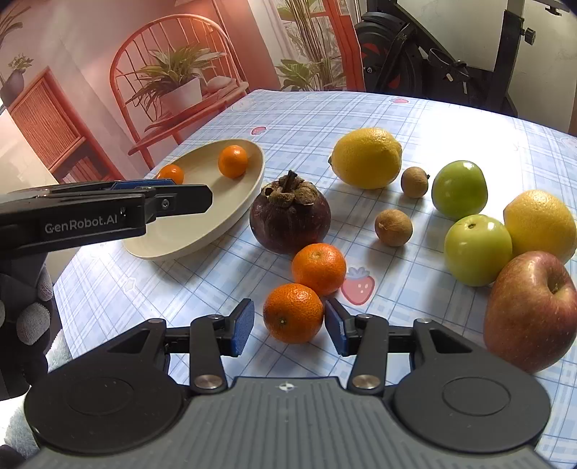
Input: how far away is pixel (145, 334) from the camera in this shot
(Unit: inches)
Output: 3.1 inches
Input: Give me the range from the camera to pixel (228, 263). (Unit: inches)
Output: 8.4 inches
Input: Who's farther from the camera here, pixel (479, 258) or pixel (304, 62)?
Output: Pixel (304, 62)
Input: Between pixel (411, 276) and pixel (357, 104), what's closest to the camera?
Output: Pixel (411, 276)
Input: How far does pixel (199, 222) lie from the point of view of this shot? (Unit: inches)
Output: 10.2 inches
